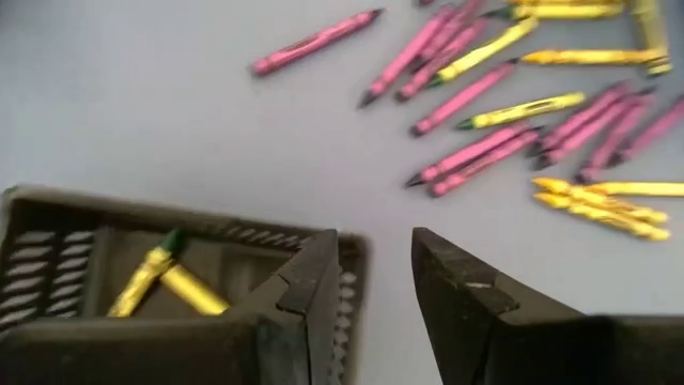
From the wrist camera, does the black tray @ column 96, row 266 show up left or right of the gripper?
left
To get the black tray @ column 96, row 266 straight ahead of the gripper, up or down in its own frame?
down
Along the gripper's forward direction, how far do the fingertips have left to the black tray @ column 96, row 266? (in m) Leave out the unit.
0.067
